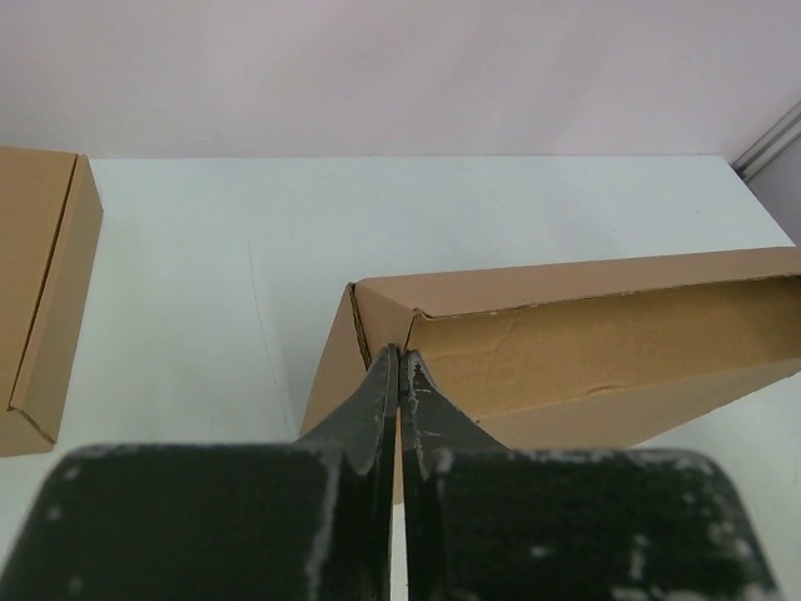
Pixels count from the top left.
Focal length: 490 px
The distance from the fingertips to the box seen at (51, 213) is 27.0 cm.
